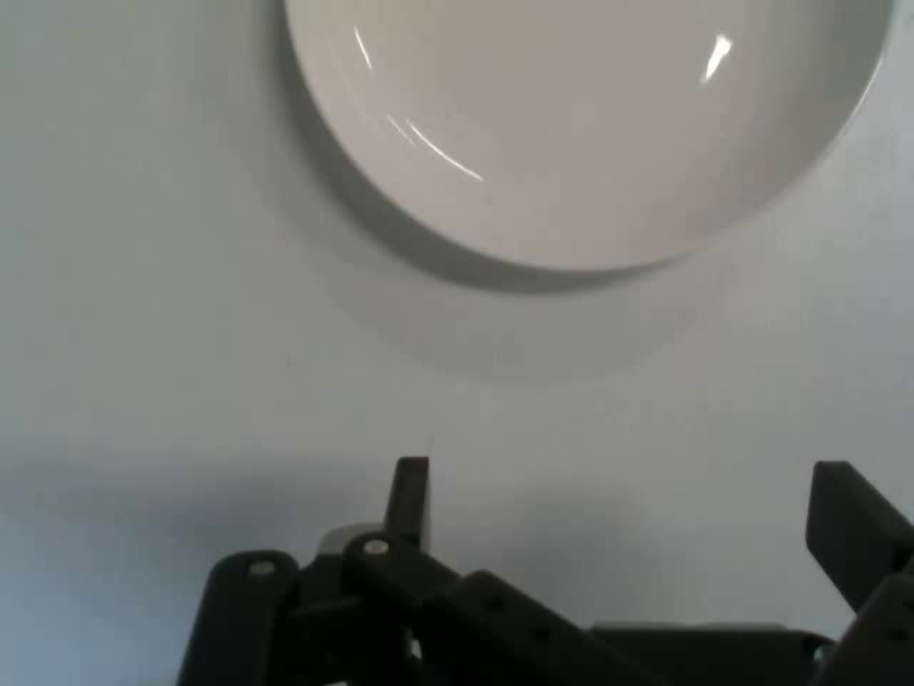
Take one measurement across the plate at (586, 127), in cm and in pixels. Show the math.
Actual size ≈ 16.8 cm
Edge pixels: (306, 146), (829, 146)
Apparent size = 829 - 306 = 523 px
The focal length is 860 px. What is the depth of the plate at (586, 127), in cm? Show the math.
Depth = focal length * actual size / apparent size = 860 * 16.8 / 523 = 27.6 cm
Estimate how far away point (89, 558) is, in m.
0.306
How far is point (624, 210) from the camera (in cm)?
27.9
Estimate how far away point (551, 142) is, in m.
0.283
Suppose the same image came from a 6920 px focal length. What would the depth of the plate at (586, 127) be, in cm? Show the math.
Depth = focal length * actual size / apparent size = 6920 * 16.8 / 523 = 222.3 cm
